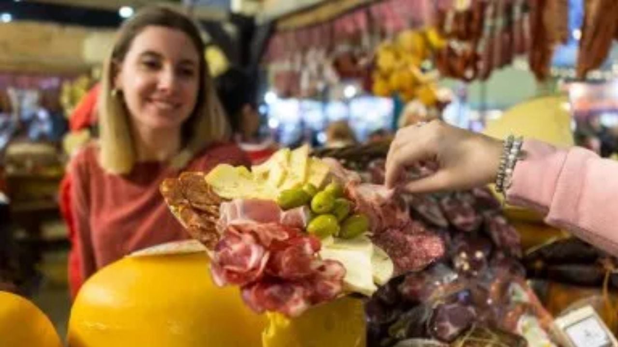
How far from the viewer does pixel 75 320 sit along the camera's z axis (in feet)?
2.34

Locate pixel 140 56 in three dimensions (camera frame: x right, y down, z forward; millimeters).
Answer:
(-294, -205, 1116)

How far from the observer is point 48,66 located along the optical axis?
6301 mm

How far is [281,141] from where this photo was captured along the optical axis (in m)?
7.05

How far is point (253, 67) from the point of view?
5668 millimetres

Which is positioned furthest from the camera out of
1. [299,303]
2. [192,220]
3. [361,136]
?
[361,136]

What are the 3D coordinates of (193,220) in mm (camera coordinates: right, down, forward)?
(-114, 46, 633)

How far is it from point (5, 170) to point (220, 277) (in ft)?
16.1

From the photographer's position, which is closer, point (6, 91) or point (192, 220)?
point (192, 220)

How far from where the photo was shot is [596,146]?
2500 mm

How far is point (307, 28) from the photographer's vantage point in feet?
16.5

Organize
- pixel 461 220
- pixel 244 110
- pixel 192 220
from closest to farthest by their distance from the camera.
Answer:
pixel 192 220, pixel 461 220, pixel 244 110

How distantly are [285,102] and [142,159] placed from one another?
5784mm

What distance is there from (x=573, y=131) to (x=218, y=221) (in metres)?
0.92

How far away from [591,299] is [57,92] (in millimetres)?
8006

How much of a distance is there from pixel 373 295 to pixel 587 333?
1.00ft

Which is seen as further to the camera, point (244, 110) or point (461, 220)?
point (244, 110)

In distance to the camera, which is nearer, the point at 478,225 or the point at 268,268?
the point at 268,268

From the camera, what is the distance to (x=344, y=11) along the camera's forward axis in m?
4.35

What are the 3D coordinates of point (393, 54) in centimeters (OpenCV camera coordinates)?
(55, -77, 414)

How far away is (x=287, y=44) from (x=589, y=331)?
4.63 meters

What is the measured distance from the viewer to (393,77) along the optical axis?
4137 mm

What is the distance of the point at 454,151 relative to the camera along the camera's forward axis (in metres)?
0.69
